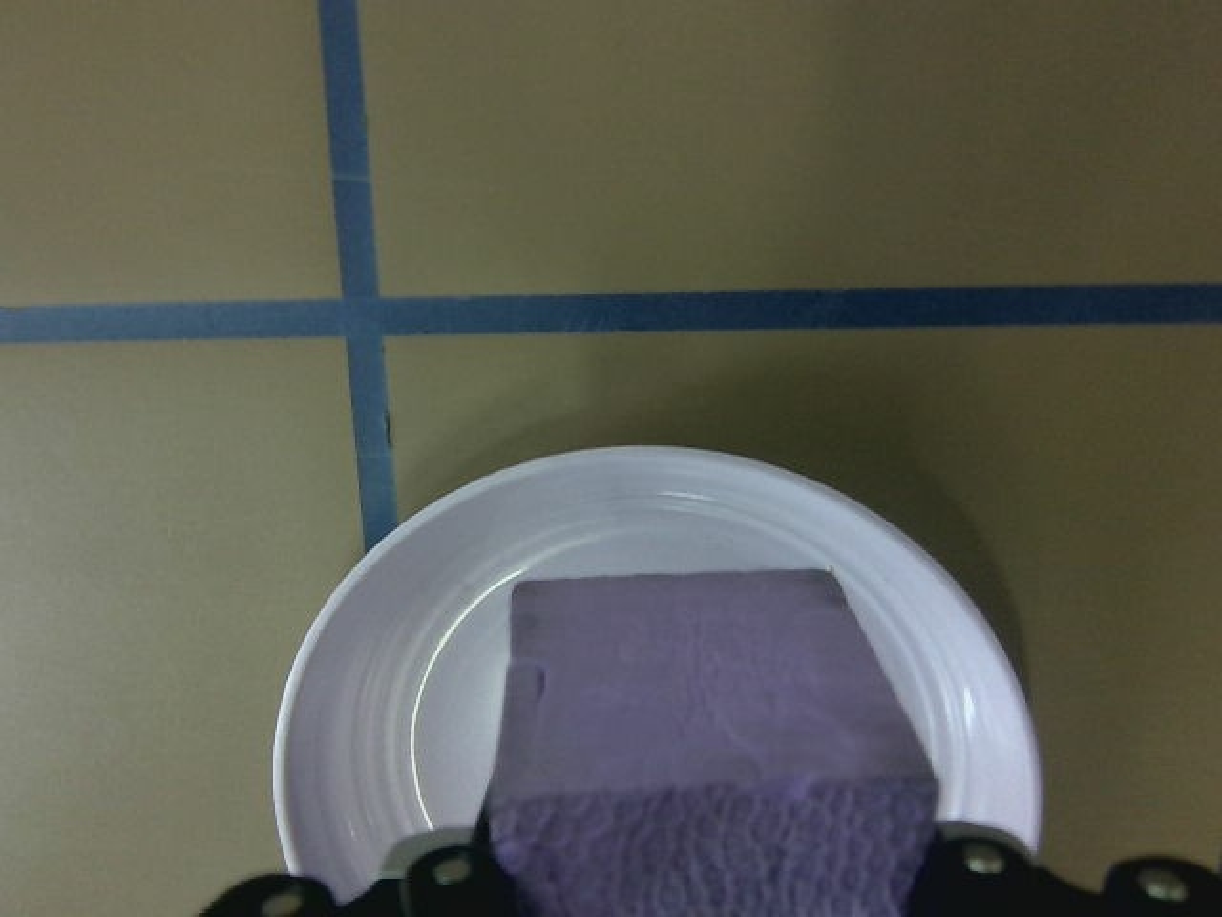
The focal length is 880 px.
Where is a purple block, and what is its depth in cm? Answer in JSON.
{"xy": [711, 755], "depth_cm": 11.4}
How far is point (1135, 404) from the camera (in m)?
0.223
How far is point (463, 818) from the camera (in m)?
0.257
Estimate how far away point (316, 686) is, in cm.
22.9
